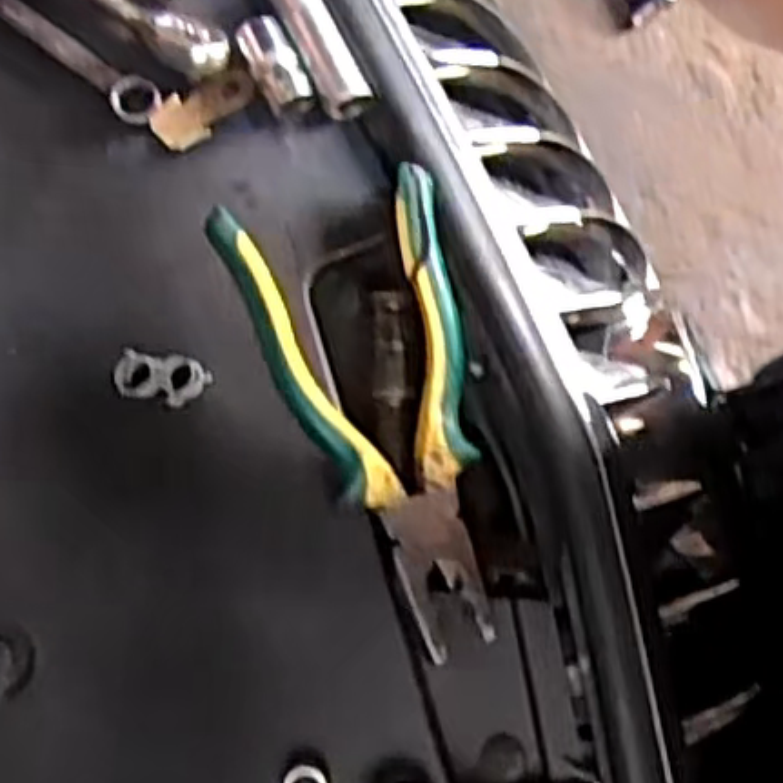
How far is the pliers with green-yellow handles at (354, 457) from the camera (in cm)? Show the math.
Opposite edges: (395, 215), (495, 635)
Actual span ~ 17.0 cm
Apparent span = sqrt((495 - 395)**2 + (635 - 215)**2) = 432 px
Focal length ~ 1120 px
Depth = focal length * actual span / apparent span = 1120 * 17.0 / 432 = 44.1 cm
